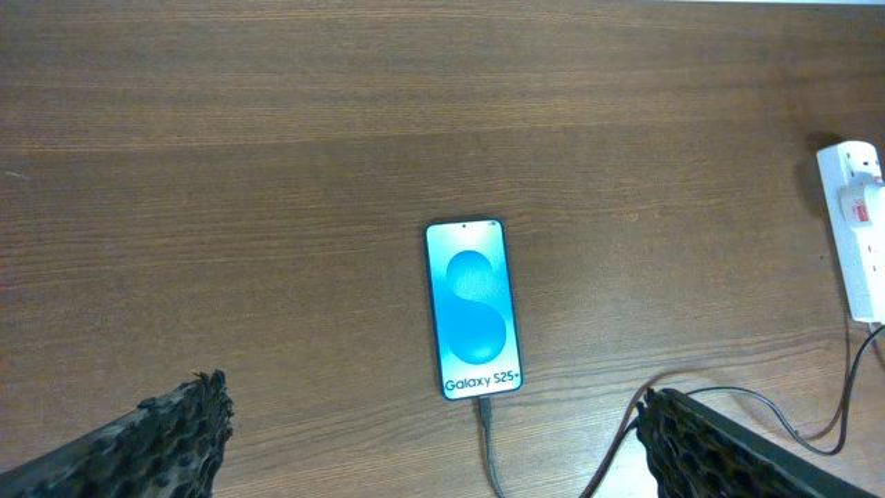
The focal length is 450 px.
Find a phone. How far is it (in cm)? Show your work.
Position in the image: (472, 296)
Edges: (463, 222), (483, 395)
Apparent size = sqrt((483 - 463)^2 + (395 - 222)^2) = 174 px
Actual size: about 15.7 cm
Distance = focal length * actual size / apparent size = 450 * 15.7 / 174 = 40.6 cm
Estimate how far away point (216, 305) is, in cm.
37.0
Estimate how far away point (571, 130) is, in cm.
46.6
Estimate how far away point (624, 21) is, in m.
0.499
